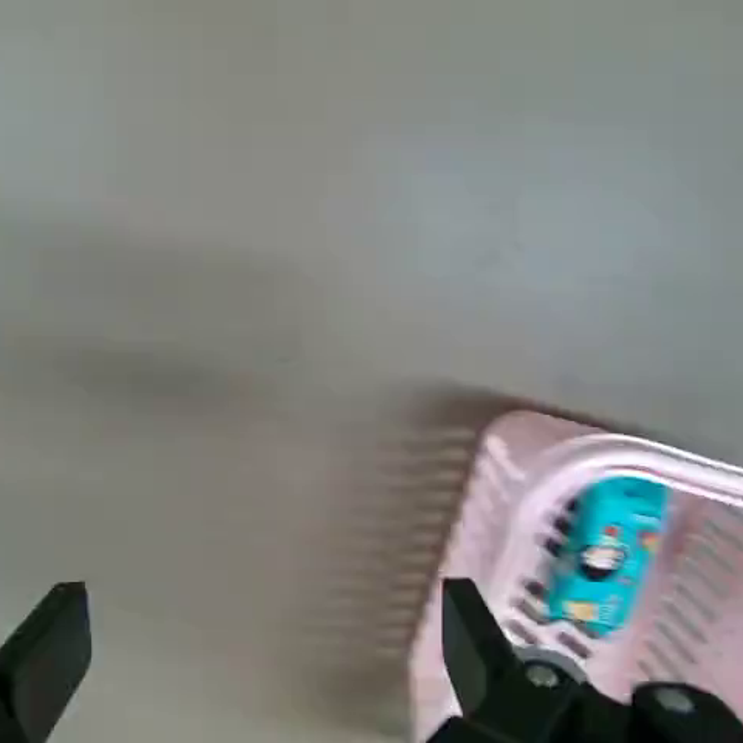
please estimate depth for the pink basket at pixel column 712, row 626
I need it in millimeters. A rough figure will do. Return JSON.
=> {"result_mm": 383}
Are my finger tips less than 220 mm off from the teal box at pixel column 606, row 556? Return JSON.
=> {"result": false}
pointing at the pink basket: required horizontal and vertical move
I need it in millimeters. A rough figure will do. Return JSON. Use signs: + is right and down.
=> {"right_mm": 271, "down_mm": 133}
